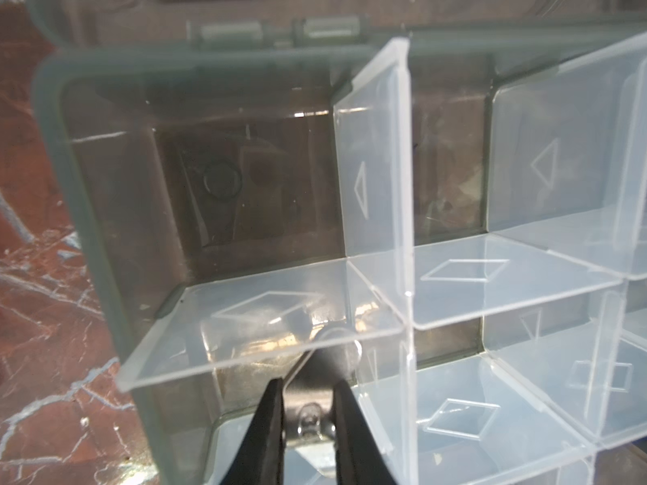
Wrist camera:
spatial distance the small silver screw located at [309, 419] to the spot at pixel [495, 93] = 14 cm.
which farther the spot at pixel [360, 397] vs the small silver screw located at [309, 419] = The spot at pixel [360, 397].
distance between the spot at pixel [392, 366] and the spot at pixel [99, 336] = 12 cm.
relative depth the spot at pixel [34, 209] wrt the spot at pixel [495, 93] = -3 cm.
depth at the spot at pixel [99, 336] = 11 cm.
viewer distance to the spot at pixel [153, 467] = 13 cm.
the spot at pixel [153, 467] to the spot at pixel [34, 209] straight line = 12 cm.
